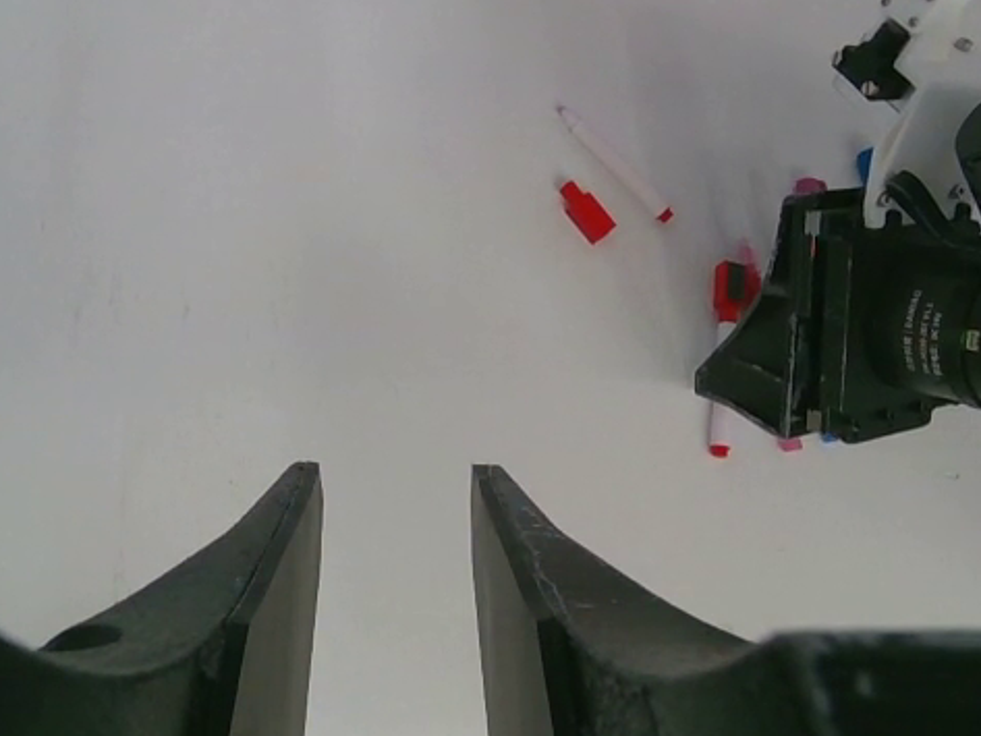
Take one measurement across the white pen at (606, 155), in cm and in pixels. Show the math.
Physical span ~ 8.6 cm
Edges: (558, 107), (671, 220)
Span in pixels = sqrt((671 - 558)**2 + (220 - 107)**2) = 160 px
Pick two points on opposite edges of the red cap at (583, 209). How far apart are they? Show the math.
Physical span ~ 3.5 cm
Edges: (563, 185), (605, 236)
Span in pixels = sqrt((605 - 563)**2 + (236 - 185)**2) = 66 px
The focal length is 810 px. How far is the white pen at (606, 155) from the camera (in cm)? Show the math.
Distance from the camera = focal length * physical span / span in pixels = 810 * 8.6 / 160 = 43.5 cm
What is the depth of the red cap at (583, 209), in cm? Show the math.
Distance from the camera = focal length * physical span / span in pixels = 810 * 3.5 / 66 = 43.0 cm
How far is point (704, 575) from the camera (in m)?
0.395
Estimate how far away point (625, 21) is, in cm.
46.0
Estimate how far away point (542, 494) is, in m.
0.391
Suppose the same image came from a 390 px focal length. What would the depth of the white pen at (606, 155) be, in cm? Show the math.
Distance from the camera = focal length * physical span / span in pixels = 390 * 8.6 / 160 = 21.0 cm
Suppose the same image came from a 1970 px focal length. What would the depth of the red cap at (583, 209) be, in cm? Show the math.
Distance from the camera = focal length * physical span / span in pixels = 1970 * 3.5 / 66 = 104.5 cm
